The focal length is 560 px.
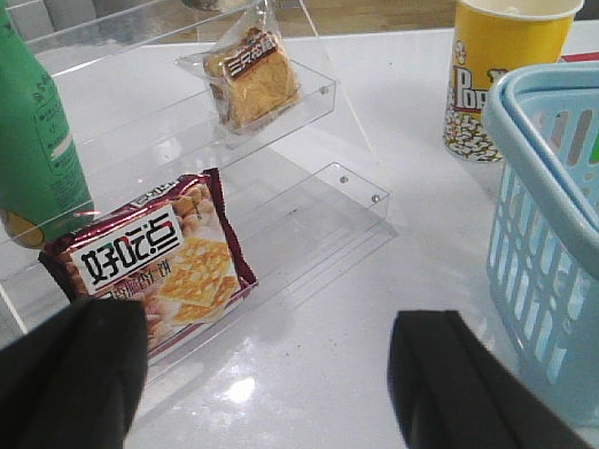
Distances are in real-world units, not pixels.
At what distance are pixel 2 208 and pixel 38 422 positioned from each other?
35.4 centimetres

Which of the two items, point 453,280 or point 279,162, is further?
point 279,162

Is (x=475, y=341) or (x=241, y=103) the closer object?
(x=475, y=341)

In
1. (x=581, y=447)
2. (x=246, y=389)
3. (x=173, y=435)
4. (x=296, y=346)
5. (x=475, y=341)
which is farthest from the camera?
(x=296, y=346)

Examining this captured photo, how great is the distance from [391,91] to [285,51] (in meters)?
0.30

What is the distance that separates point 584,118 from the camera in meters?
0.45

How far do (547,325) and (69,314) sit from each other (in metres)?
0.38

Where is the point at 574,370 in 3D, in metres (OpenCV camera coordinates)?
(0.178, 0.094, 0.379)

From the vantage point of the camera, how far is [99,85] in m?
0.80

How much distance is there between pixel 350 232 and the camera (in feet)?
1.88

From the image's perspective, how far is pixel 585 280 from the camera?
1.111ft

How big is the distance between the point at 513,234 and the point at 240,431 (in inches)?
9.86

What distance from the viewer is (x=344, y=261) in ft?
1.78

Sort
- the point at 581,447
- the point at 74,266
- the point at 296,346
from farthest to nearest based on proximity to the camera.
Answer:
the point at 296,346 → the point at 74,266 → the point at 581,447

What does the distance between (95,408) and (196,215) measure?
14.03 inches

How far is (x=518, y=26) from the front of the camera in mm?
528

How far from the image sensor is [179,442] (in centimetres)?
40.8

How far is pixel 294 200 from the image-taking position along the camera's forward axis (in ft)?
2.00

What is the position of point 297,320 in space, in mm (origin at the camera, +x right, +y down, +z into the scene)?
(-2, 83, 488)

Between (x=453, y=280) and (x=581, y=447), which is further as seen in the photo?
(x=453, y=280)

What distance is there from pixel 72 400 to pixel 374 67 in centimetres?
80.3

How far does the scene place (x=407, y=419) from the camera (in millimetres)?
102

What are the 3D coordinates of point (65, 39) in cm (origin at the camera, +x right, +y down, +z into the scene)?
(-17.6, -13.9, 41.6)
